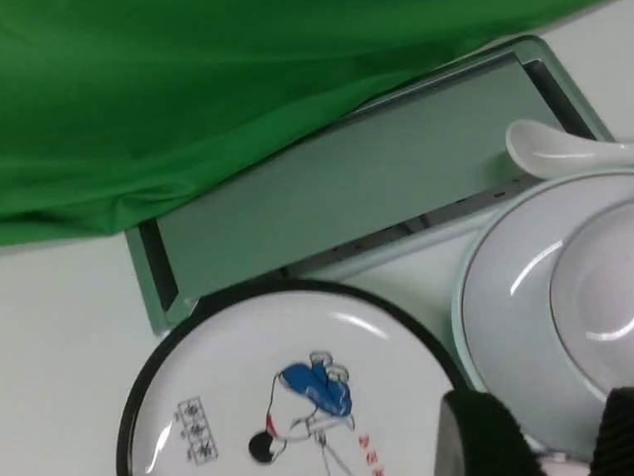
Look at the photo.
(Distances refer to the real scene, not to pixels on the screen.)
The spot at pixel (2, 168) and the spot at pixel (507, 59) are 31.8 centimetres apart.
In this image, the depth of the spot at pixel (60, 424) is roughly 42.0 centimetres.
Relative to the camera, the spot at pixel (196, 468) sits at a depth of 39.4 centimetres.
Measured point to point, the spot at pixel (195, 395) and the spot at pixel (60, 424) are 8.3 centimetres apart.
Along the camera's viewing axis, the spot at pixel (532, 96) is 47.5 centimetres out.
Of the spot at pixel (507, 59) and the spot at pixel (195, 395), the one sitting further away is the spot at pixel (507, 59).
